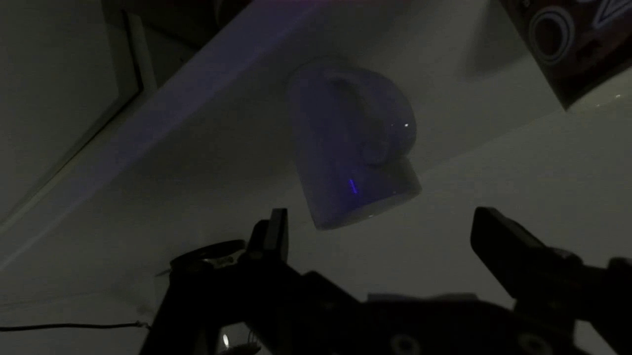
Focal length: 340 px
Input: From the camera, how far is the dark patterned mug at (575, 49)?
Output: From the look of it, the dark patterned mug at (575, 49) is 0.165 m from the camera.
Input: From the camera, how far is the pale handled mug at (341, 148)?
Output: From the look of it, the pale handled mug at (341, 148) is 0.185 m from the camera.
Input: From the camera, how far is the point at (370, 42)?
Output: From the look of it, the point at (370, 42) is 0.218 m from the camera.
